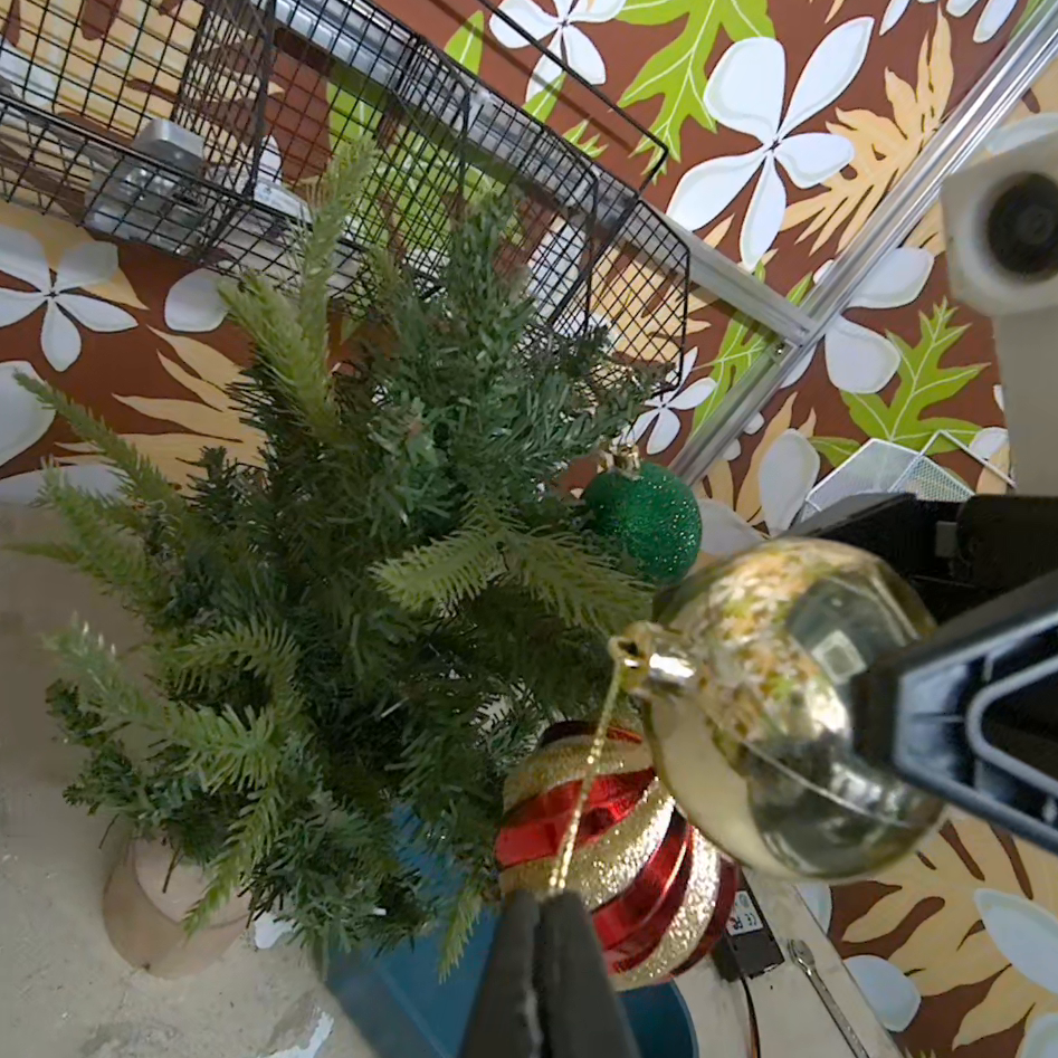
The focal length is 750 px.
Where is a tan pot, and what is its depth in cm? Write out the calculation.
Pixel: (146, 901)
Endpoints: (108, 878), (222, 951)
Size in the image = √((222 − 108)² + (951 − 878)²) = 135 px
Real size ≈ 6.8 cm
Depth = focal length × real size ÷ size in the image = 750 × 6.8 ÷ 135 = 37.8 cm
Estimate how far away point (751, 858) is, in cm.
13.9
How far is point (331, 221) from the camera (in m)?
0.248
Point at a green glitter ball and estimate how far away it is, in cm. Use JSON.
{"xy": [638, 510], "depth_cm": 31.3}
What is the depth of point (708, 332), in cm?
83.2
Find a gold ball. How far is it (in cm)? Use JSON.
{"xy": [758, 645], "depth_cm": 13.2}
